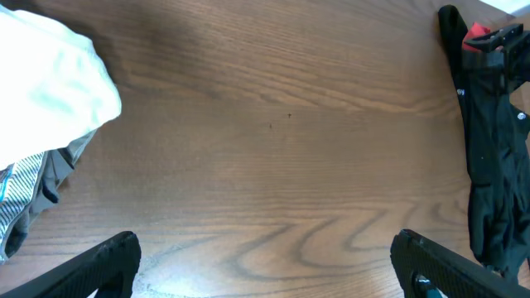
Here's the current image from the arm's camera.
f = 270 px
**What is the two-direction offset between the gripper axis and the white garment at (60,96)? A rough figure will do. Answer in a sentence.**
In the wrist camera view, aligning the jaws with the white garment takes a move of 163 mm to the left and 17 mm up.

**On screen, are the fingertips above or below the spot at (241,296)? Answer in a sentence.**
The fingertips appear above the spot at (241,296) in the image.

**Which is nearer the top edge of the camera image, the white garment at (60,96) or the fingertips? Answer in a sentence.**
The white garment at (60,96) is closer to the top edge than the fingertips.

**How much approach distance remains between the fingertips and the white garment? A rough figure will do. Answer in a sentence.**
The forward distance from the fingertips along the tool axis to the white garment is 136 mm.

